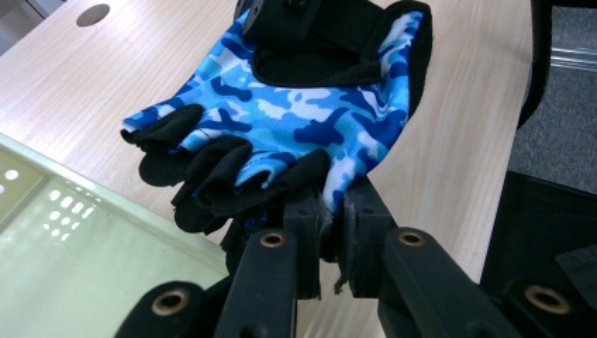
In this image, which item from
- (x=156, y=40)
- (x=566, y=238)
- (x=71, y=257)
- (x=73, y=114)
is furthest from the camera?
(x=156, y=40)

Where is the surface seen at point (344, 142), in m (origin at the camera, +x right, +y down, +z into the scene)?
(0.013, -0.007, 0.082)

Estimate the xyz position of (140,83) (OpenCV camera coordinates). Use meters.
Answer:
(-0.166, -0.089, 0.321)

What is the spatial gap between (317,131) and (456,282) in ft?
0.154

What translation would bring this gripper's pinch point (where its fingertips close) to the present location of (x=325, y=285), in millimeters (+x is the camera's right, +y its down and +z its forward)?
(7, 65, 75)

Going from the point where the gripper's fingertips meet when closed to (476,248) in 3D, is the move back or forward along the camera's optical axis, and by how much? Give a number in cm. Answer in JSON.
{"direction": "forward", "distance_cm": 6.9}

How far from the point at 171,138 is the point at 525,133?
1.101m

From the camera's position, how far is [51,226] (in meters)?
0.246

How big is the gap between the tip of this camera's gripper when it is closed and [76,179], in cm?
13.4

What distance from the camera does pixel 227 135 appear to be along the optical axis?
0.279 ft

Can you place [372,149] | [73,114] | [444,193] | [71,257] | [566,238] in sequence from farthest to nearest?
[73,114]
[566,238]
[71,257]
[444,193]
[372,149]

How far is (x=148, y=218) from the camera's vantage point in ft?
0.450

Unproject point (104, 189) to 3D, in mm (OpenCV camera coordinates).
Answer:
(-95, 10, 150)

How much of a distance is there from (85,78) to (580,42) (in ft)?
4.617

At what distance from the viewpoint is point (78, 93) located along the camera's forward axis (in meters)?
0.333

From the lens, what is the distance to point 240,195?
8.1cm

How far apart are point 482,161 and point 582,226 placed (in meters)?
0.147

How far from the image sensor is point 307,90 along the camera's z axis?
0.277 ft

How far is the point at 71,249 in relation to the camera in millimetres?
232

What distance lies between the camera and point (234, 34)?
100 mm

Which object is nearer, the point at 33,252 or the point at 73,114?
the point at 33,252

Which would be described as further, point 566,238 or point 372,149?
point 566,238

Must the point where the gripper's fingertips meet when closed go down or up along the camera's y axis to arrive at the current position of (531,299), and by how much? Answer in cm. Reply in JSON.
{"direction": "down", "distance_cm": 1.6}

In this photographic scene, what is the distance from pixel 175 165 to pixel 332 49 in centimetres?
6.0

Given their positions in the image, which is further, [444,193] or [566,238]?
[566,238]

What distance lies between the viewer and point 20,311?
21.4cm
